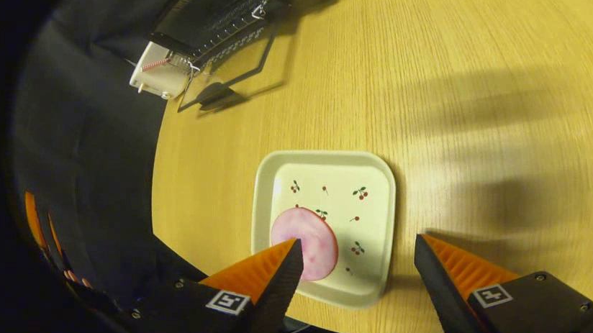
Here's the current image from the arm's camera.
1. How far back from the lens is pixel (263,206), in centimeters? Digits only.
26
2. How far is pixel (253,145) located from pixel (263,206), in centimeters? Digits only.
9
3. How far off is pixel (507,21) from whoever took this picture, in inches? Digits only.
4
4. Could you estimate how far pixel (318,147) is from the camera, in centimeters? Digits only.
23
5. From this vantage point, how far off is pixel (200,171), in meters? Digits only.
0.39
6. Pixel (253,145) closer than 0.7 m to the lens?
yes
